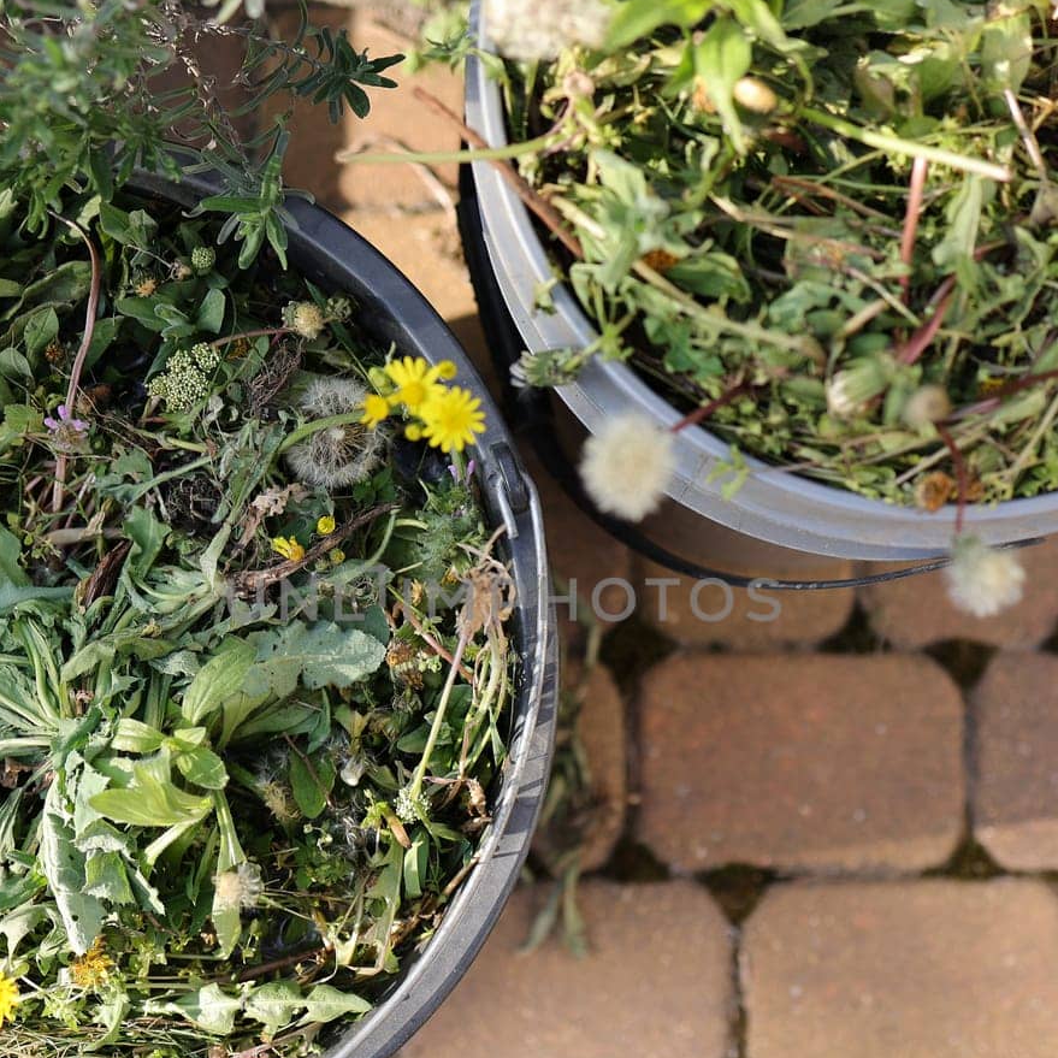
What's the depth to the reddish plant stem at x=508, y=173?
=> ~24.8 inches.
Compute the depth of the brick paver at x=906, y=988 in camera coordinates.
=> ~37.6 inches.
